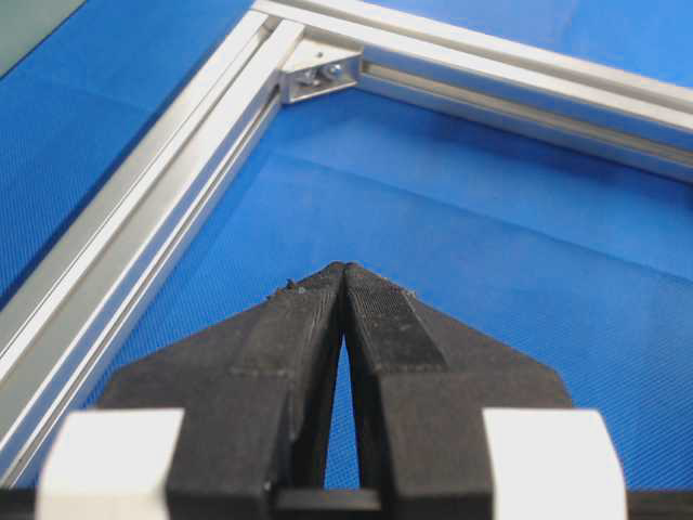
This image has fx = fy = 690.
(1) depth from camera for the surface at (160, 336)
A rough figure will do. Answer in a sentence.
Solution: Relative to the camera, the surface at (160, 336) sits at a depth of 10 inches.
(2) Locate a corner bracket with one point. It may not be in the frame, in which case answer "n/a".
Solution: (319, 67)
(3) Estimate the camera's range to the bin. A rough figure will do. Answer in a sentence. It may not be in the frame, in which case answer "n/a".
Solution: n/a
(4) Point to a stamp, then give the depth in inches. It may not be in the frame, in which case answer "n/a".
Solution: n/a
